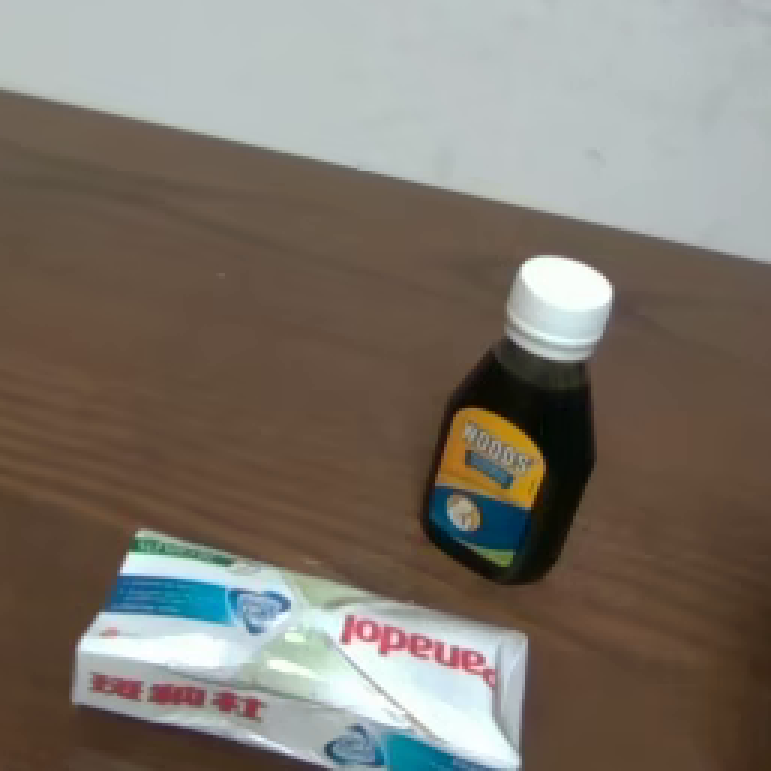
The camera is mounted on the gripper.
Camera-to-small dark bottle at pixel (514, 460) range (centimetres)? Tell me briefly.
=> Somewhere near 31.4 cm.
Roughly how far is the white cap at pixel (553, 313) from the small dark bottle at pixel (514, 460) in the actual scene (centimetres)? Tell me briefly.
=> I get 5.3 cm.
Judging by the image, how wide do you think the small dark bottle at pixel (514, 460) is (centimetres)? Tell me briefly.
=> Best guess: 4.6 cm.
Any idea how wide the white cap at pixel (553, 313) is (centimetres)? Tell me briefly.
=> 2.9 cm, roughly.
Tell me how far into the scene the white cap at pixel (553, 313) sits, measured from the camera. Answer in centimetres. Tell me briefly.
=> Roughly 29.0 cm from the viewpoint.
